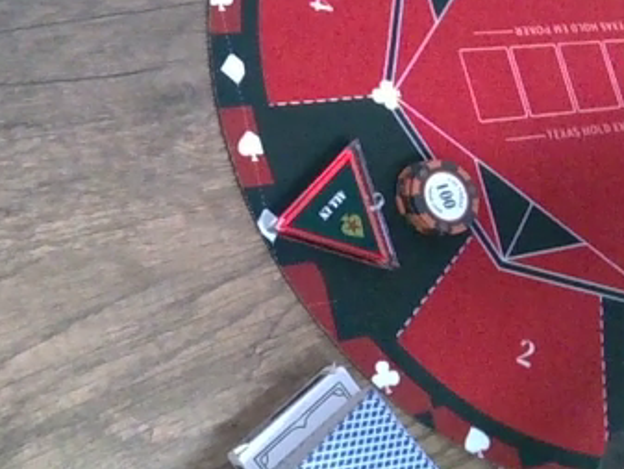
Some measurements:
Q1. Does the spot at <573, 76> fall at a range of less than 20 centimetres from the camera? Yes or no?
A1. No.

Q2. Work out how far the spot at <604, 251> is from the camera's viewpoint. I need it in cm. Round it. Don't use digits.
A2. Forty-four centimetres.

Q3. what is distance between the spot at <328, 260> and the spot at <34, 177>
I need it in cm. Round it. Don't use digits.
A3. Fifteen centimetres.

